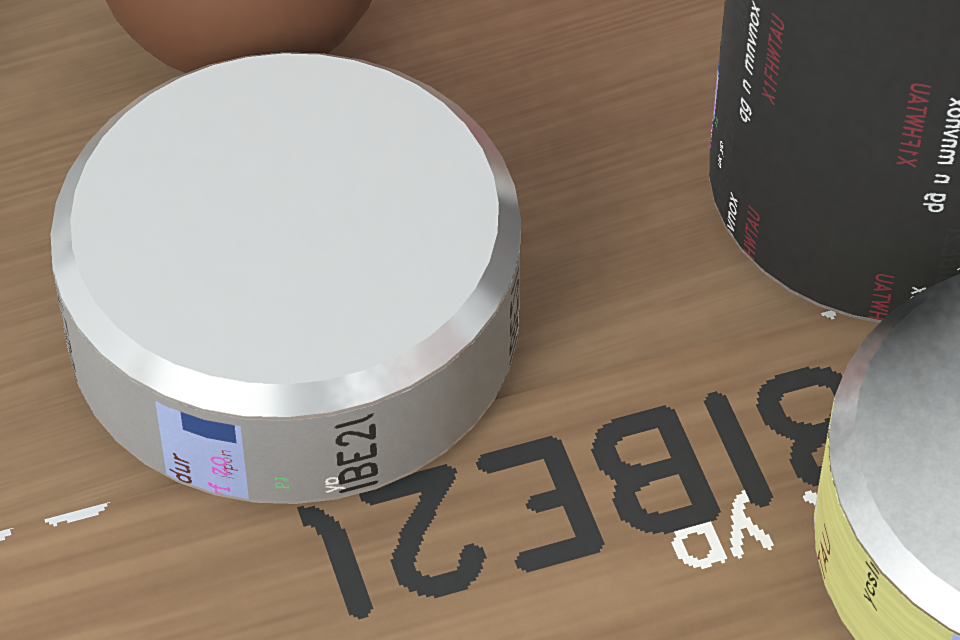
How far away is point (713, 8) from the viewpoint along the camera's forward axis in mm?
586

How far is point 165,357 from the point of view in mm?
486

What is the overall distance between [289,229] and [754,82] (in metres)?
0.09

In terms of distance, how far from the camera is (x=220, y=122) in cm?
51.9

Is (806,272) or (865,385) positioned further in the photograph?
(806,272)

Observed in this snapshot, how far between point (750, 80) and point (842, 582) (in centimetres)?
9.2

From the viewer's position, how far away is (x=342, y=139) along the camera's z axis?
1.695ft

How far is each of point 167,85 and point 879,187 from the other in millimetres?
133

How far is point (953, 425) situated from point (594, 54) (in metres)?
0.14

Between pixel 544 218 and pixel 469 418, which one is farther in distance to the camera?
pixel 544 218

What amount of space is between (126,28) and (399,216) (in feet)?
0.27

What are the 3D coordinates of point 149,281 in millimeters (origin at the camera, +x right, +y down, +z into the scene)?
(-58, -7, 496)

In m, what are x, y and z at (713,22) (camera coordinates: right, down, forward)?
(0.048, -0.062, 0.584)

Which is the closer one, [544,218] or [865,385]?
[865,385]

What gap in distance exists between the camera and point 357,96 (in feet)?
1.72

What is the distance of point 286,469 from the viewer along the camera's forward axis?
1.628 feet

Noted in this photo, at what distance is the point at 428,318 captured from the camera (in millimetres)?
492

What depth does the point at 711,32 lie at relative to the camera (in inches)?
22.92

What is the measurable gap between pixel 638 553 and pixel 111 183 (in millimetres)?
116

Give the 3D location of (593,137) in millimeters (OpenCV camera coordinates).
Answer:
(23, -37, 565)

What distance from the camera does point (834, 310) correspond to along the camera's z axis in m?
0.53
